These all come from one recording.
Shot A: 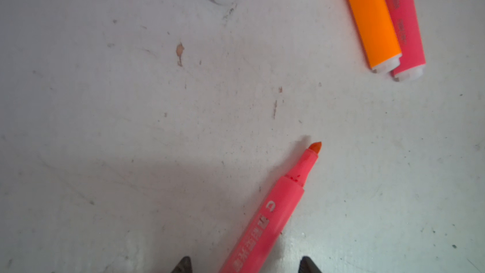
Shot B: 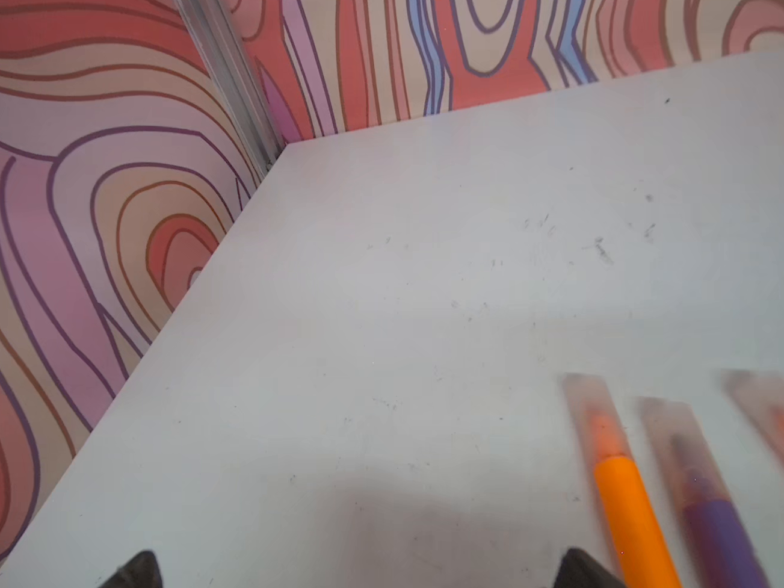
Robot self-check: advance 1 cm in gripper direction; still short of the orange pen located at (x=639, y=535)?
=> Yep
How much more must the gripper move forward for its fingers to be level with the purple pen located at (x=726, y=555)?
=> 2.3 cm
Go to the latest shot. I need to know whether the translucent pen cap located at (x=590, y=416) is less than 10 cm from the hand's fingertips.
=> Nope
